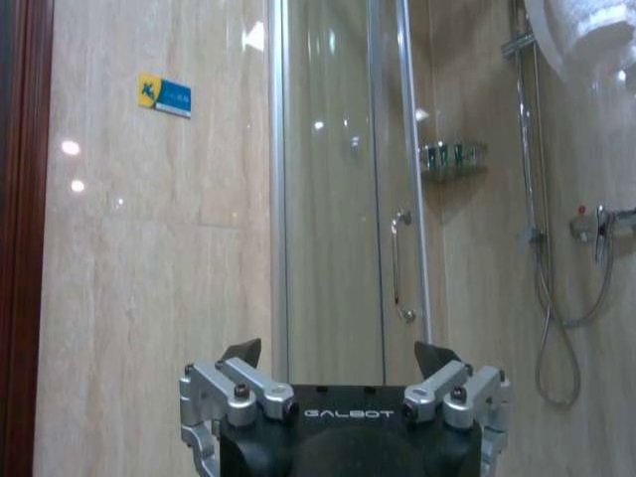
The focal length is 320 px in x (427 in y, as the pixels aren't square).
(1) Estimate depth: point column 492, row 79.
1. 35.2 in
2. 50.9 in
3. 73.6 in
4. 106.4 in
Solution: 2
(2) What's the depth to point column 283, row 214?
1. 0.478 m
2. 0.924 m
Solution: 2
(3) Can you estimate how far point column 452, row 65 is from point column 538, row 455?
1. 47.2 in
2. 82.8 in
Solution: 1
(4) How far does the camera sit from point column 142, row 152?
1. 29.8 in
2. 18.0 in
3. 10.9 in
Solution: 1
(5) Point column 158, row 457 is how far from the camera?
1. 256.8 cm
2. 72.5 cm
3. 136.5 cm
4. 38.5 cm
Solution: 2
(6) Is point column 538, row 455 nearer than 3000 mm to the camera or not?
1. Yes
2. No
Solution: 1
